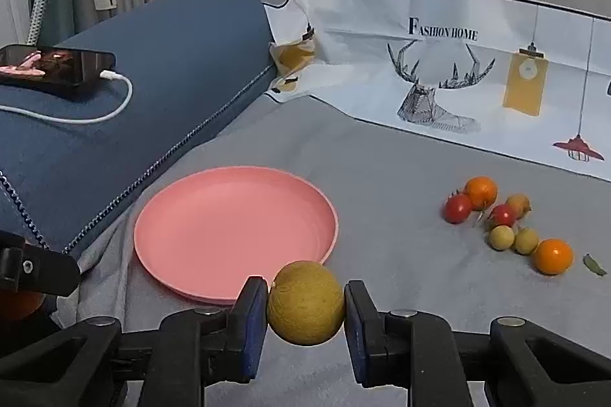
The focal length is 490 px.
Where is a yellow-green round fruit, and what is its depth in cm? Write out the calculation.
Position in the image: (305, 299)
Opposite edges: (305, 261), (305, 345)
Apparent span = 345 − 261 = 84 px
Actual span ≈ 2.3 cm
Distance = focal length × actual span / apparent span = 490 × 2.3 / 84 = 13.4 cm
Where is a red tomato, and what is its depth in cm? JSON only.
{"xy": [457, 209], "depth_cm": 50.9}
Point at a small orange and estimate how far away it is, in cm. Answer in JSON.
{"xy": [554, 256], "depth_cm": 43.1}
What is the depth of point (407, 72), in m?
0.783
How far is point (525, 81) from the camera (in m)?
0.712
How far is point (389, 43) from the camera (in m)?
0.799
